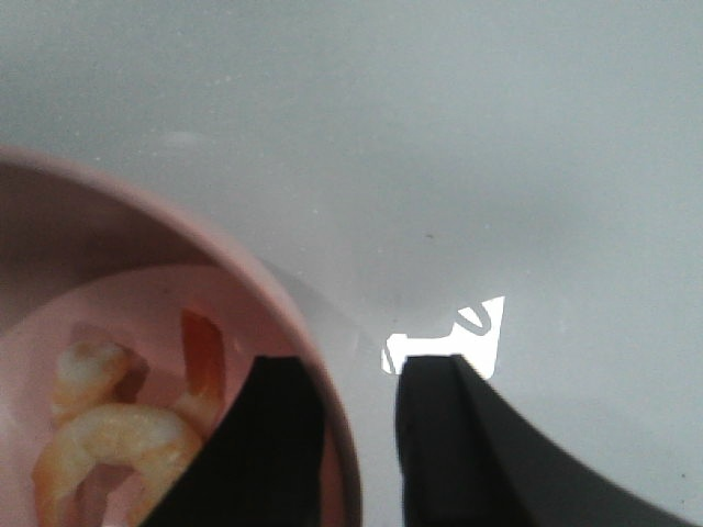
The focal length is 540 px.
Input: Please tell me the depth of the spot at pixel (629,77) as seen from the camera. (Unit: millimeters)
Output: 148 mm
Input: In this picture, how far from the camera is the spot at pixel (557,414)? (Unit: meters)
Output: 0.167 m
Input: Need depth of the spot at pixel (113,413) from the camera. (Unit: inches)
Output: 5.8 in
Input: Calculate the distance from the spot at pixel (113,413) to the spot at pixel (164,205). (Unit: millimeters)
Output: 58 mm
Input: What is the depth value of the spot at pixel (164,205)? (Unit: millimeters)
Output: 154 mm
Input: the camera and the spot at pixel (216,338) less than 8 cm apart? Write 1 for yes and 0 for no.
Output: 0
